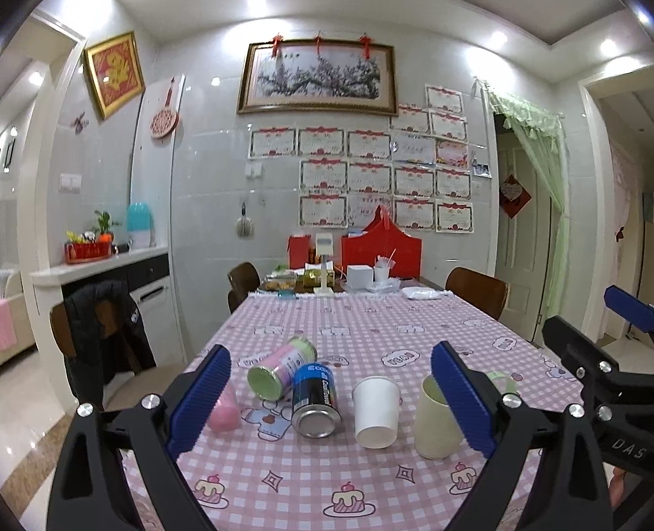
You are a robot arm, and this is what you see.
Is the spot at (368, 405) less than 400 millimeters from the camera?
Yes
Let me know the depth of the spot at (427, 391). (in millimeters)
~285 millimeters
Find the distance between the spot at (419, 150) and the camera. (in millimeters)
~1446 millimeters
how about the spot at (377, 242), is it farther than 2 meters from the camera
No
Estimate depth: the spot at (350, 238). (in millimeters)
~1330 millimeters
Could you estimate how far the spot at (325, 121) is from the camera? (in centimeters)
~140.5 centimeters
